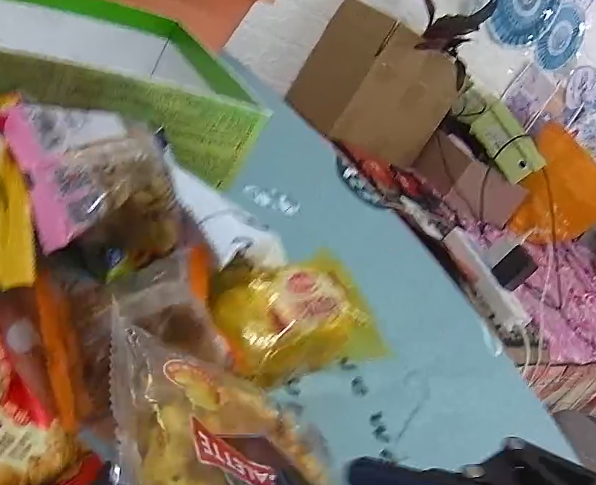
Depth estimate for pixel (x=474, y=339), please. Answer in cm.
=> around 41.0 centimeters
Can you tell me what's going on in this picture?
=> A pile of colourful snack packets sits on a pale blue surface next to a green-edged container, with cardboard, cables and pink fabric in the background.
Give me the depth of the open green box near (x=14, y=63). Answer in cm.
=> around 23.4 centimeters
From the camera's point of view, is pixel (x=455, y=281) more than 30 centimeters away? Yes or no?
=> yes
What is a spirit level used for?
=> A spirit level is used to check whether a surface is perfectly horizontal or vertical.
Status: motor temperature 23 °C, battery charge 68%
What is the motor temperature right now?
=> The motor temperature is 23 °C.
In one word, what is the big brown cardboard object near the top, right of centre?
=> Box
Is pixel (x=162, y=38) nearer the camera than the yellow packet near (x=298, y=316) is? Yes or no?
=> no
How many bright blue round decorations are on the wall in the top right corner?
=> Two decorations
